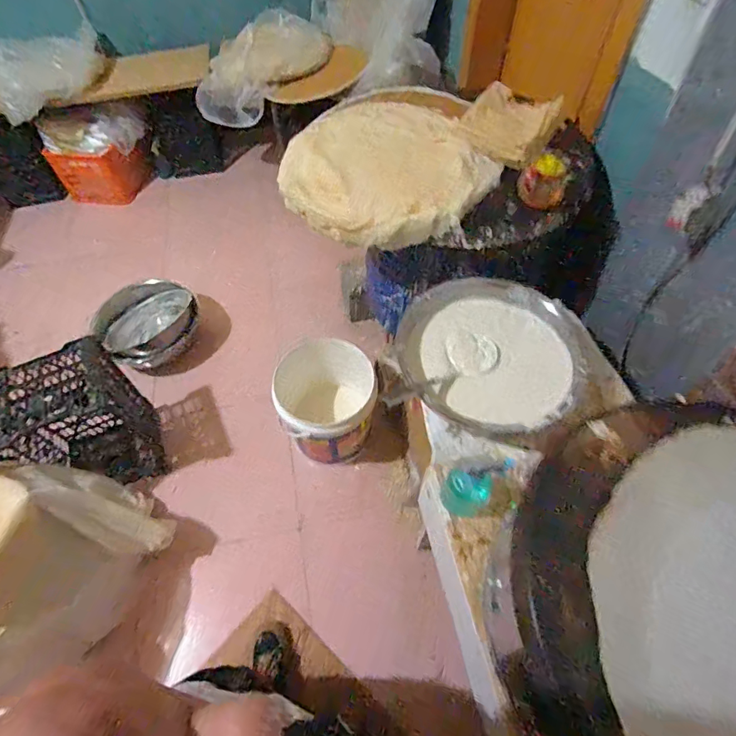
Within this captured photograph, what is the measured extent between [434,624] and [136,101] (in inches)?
98.19

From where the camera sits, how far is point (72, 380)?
1.26 meters

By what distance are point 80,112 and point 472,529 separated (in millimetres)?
2439

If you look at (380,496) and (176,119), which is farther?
(176,119)

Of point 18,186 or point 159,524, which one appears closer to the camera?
point 159,524

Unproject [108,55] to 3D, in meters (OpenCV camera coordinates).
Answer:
(-1.189, -1.427, 1.990)

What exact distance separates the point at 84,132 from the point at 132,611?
2122mm

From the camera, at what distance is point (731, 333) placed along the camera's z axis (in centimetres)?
91.0

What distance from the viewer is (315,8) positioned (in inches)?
75.31

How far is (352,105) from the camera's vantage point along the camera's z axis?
1.24 metres

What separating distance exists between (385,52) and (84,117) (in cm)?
142.0

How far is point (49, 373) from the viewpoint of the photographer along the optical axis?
1233mm

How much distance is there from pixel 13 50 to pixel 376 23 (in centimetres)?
150.0

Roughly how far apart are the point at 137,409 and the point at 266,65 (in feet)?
5.24

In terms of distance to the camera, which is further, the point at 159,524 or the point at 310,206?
the point at 159,524

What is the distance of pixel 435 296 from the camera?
1.05 metres

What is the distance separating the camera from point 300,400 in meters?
1.50

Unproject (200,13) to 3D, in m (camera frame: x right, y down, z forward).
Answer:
(-0.701, -1.480, 1.833)

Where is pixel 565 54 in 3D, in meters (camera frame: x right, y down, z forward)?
(0.705, -1.125, 1.628)

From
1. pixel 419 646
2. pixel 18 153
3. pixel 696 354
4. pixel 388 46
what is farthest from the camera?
pixel 18 153

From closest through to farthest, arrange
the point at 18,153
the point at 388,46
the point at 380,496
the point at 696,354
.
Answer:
1. the point at 696,354
2. the point at 380,496
3. the point at 388,46
4. the point at 18,153

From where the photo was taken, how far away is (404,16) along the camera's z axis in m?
1.76

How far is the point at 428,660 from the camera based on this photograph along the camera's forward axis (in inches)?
46.62
